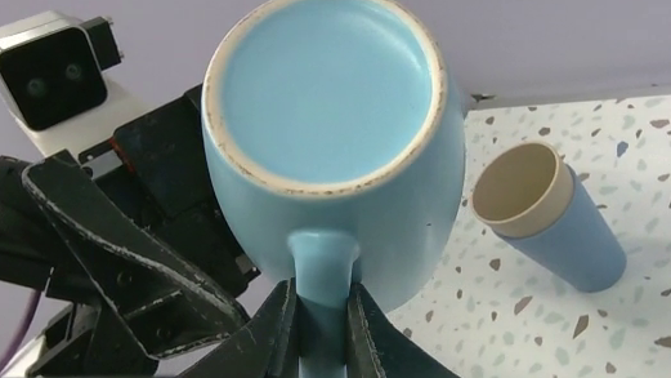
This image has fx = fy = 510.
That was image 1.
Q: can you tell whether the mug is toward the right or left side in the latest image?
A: right
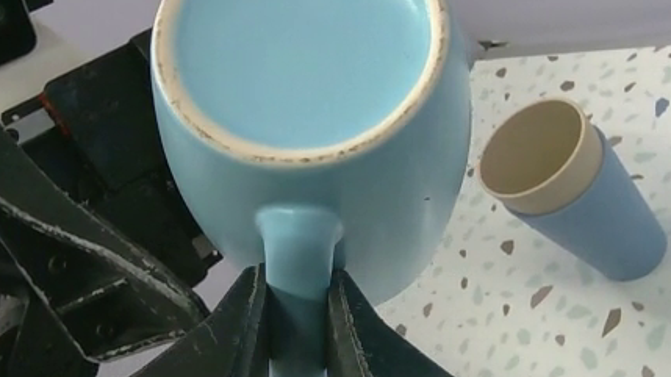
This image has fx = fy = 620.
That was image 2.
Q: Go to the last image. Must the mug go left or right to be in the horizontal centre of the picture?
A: left
